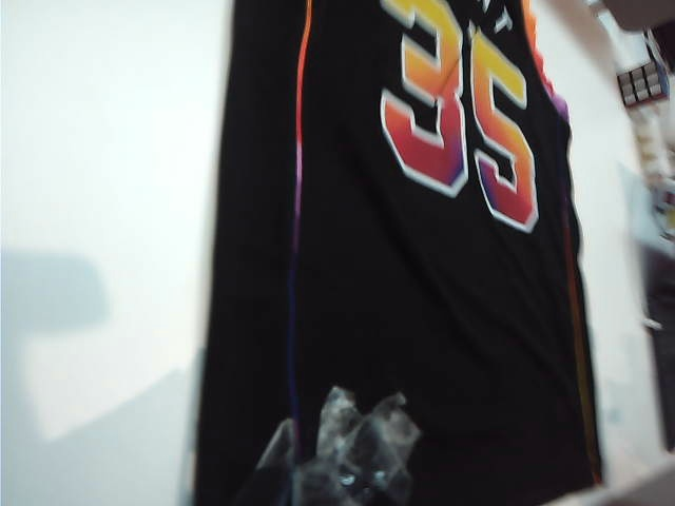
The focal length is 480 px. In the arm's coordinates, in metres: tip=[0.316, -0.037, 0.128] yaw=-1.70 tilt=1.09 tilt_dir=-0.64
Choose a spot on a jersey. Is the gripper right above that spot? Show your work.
Jersey: at (423, 316)
Spot straight below the gripper: (114, 440)
Error right in the image ≈ 0.168 m
Error up in the image ≈ 0.073 m
Image right, in the arm's axes = (cos(yaw), sin(yaw)) = (cos(-1.70), sin(-1.70)) = (-0.129, -0.992)
Image up, in the arm's axes = (-sin(yaw), cos(yaw)) = (0.992, -0.129)
Move = error right × image right + error up × image up = 0.168 × (-0.129, -0.992) + 0.073 × (0.992, -0.129) = (0.051, -0.176) m
New position = tip + move = (0.316, -0.037) + (0.051, -0.176) = (0.367, -0.213) m
Length of the move = √(0.051² + (-0.176)²) = 0.183 m
Lined up (within 0.02 m)? 0.183 ≥ 0.02, so no
